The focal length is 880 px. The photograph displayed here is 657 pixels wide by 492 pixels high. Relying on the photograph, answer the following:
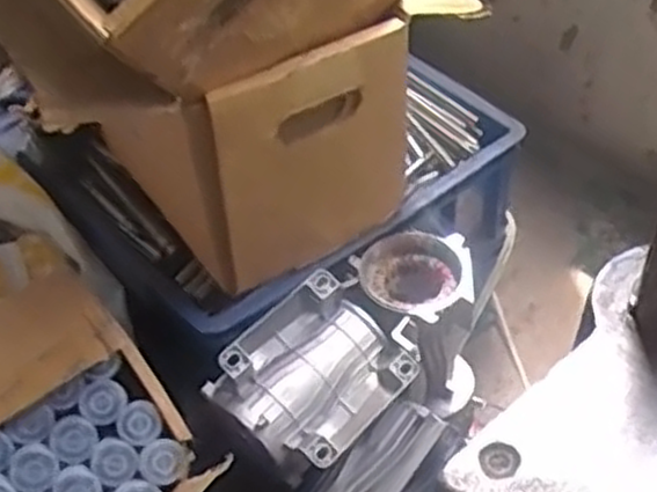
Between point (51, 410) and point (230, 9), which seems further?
point (51, 410)

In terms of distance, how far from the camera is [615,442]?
1.535 feet

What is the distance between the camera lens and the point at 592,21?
1.20 meters

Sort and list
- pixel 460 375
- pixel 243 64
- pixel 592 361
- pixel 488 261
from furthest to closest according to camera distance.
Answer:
pixel 488 261
pixel 460 375
pixel 243 64
pixel 592 361

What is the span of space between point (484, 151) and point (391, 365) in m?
0.27

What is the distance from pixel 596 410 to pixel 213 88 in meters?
0.35

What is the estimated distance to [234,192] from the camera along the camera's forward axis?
0.68m

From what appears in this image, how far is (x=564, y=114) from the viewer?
128.8 centimetres

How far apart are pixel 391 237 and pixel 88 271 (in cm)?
29.9

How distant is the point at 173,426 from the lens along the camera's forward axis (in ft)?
2.36

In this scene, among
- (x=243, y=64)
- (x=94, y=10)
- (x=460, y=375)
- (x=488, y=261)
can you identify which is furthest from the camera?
(x=488, y=261)

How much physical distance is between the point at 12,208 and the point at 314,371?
37.2 cm

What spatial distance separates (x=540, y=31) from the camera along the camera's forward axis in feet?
4.16

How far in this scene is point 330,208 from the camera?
751mm

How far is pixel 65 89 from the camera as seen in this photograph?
2.009 feet

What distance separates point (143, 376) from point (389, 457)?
0.21 meters

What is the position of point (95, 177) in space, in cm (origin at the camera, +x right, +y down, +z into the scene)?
(-21.8, -6.4, 86.0)

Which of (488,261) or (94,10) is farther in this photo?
(488,261)

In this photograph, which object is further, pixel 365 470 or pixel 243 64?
pixel 365 470

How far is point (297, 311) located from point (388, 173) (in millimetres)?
150

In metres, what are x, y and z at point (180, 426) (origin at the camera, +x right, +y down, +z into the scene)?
(-0.118, 0.146, 0.721)

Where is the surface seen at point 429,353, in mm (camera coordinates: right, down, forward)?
(90, 96, 774)

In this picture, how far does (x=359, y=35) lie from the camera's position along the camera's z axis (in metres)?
0.69
